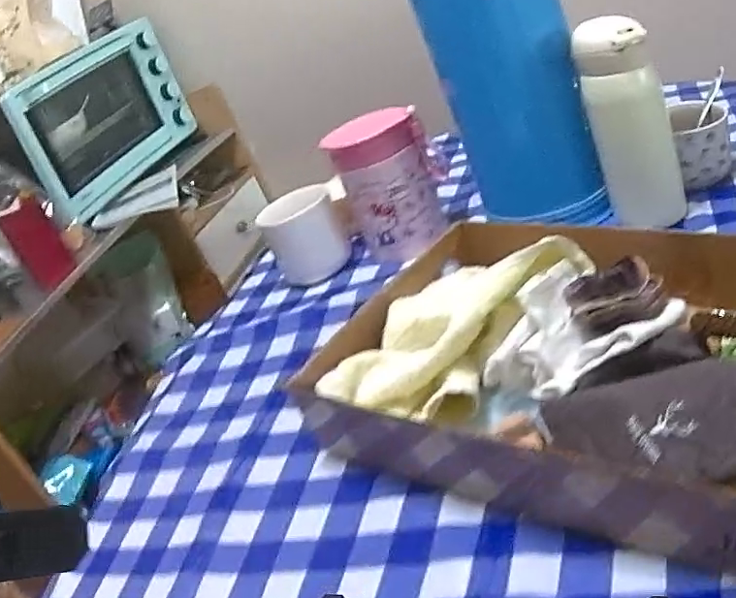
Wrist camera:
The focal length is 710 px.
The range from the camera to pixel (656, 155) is 56.5 centimetres.
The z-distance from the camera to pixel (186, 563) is 47.5 centimetres.
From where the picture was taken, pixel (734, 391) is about 34.0 centimetres away.
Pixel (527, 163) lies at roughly 62.2 centimetres from the camera.
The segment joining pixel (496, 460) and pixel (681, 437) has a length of 9.7 centimetres.
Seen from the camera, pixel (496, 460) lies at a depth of 36.5 centimetres.
